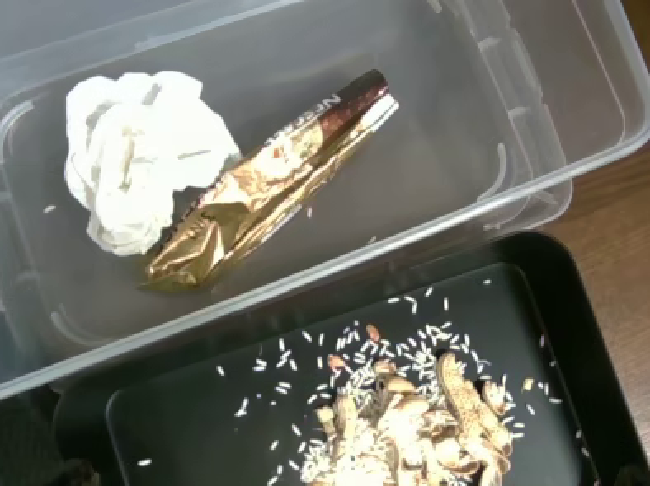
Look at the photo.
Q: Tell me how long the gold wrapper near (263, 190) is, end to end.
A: ~16.4 cm.
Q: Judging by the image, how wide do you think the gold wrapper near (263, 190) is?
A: ~3.9 cm.
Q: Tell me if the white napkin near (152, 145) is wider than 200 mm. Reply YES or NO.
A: NO.
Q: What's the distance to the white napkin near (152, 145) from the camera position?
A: ~25.9 cm.
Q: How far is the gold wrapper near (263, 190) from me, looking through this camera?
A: ~28.3 cm.
